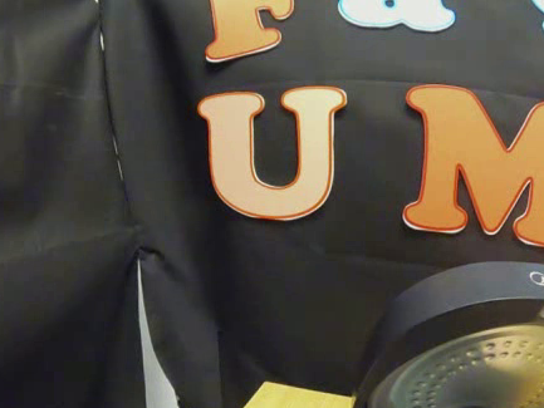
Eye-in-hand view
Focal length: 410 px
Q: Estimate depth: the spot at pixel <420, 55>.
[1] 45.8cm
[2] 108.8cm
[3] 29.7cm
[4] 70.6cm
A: 4
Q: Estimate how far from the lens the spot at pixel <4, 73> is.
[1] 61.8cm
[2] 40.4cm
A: 1
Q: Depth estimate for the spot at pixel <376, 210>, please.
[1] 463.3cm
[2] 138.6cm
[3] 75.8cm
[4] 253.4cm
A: 3
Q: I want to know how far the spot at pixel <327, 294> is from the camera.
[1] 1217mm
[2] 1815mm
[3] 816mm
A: 3
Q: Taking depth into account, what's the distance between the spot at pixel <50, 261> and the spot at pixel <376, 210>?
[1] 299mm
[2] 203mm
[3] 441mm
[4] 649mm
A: 4
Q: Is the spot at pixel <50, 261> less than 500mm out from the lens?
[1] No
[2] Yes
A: 1
